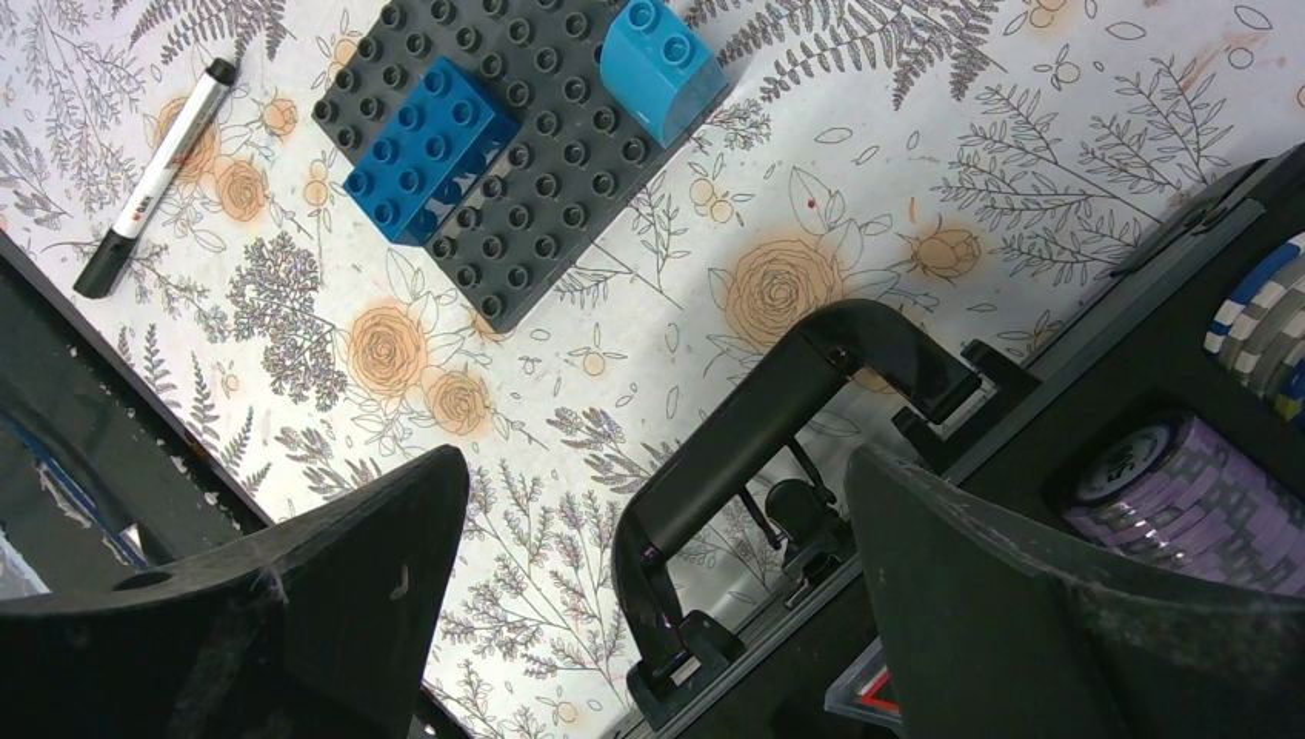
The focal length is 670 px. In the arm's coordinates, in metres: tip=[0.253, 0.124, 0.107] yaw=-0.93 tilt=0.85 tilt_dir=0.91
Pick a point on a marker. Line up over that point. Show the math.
Marker: at (102, 270)
Spot straight below the gripper: (727, 415)
Offset right in the picture ≈ -0.312 m
Offset up in the picture ≈ 0.060 m
Picture right, in the arm's axes = (cos(yaw), sin(yaw)) = (cos(-0.93), sin(-0.93)) = (0.598, -0.802)
Picture up, in the arm's axes = (-sin(yaw), cos(yaw)) = (0.802, 0.598)
Move = offset right * picture right + offset up * picture up = -0.312 * (0.598, -0.802) + 0.060 * (0.802, 0.598) = (-0.138, 0.286) m
Goal = tip + move = (0.253, 0.124) + (-0.138, 0.286) = (0.115, 0.410) m
Length of the move = sqrt((-0.138)^2 + 0.286^2) = 0.318 m
Lined up before the move (within 0.02 m)? 0.318 >= 0.02, so no
